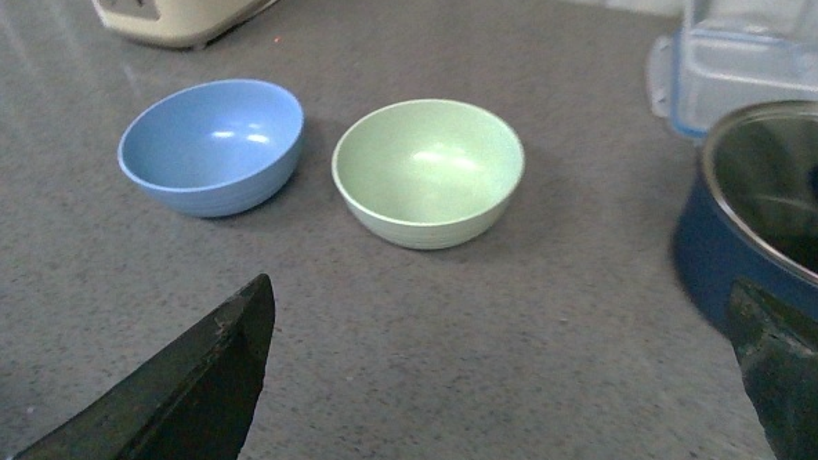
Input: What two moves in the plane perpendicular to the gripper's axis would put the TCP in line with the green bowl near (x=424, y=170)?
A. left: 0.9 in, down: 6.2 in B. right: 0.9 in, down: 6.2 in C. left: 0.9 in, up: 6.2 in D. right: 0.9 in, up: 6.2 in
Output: A. left: 0.9 in, down: 6.2 in
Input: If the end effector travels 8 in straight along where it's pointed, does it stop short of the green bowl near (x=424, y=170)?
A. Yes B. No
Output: A. Yes
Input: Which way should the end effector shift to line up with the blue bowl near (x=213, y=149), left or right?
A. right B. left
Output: B. left
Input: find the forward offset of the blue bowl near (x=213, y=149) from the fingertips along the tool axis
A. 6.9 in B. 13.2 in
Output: B. 13.2 in
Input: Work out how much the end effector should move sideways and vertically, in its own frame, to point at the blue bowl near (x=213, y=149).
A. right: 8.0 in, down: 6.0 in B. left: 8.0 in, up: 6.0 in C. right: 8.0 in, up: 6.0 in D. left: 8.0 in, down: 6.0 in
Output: D. left: 8.0 in, down: 6.0 in
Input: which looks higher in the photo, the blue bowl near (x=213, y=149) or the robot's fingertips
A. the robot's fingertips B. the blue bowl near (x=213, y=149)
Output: B. the blue bowl near (x=213, y=149)
